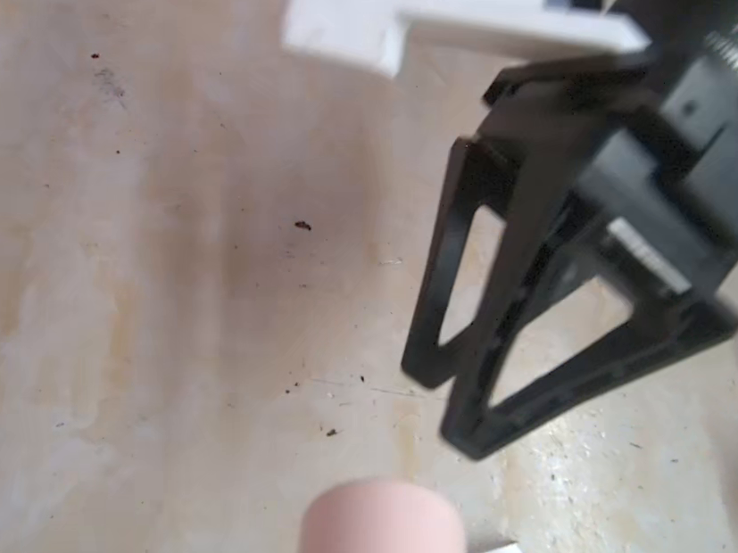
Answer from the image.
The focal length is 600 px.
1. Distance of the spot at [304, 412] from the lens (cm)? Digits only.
29.5
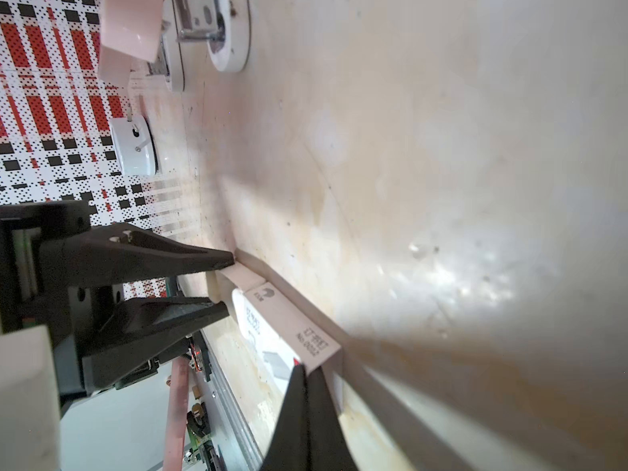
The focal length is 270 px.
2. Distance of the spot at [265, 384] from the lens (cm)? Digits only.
18.9
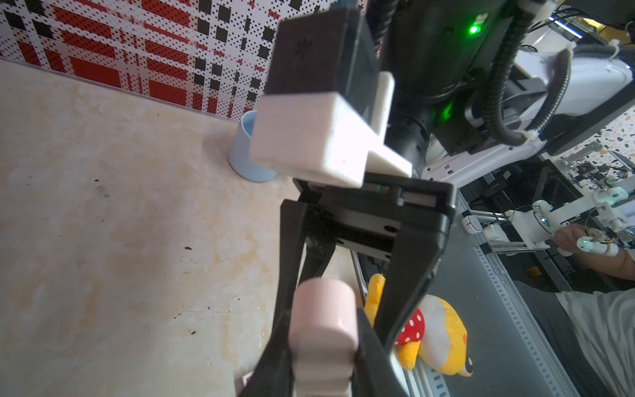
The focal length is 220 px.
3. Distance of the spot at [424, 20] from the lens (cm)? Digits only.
11.6
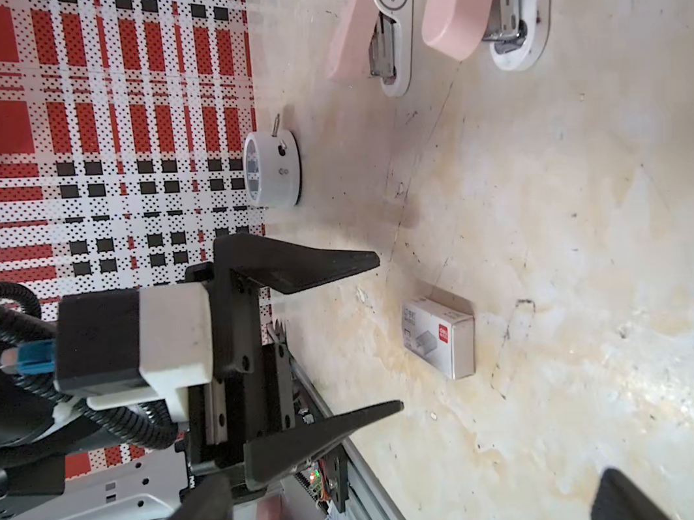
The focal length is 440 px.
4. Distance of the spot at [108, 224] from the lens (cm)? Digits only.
74.5
